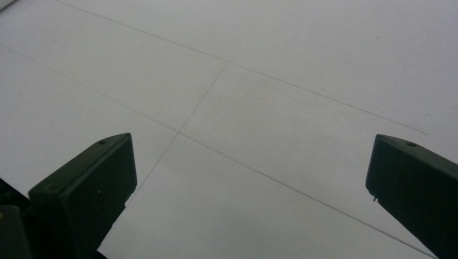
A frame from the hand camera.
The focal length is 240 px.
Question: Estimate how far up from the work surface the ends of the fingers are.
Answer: 84 mm

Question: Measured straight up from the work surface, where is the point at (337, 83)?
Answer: 0 mm

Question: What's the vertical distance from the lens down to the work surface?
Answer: 187 mm

